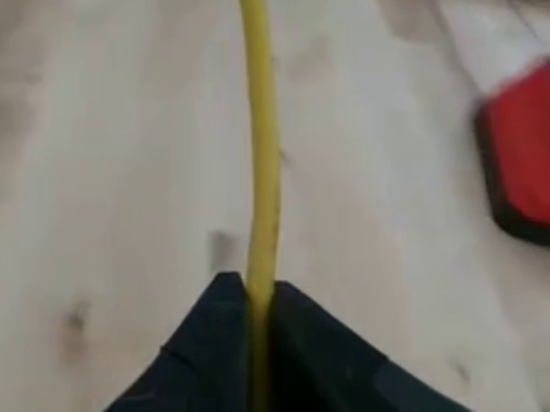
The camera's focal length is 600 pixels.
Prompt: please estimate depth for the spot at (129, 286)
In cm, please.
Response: About 23.6 cm

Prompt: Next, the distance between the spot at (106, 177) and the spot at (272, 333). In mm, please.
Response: About 203 mm

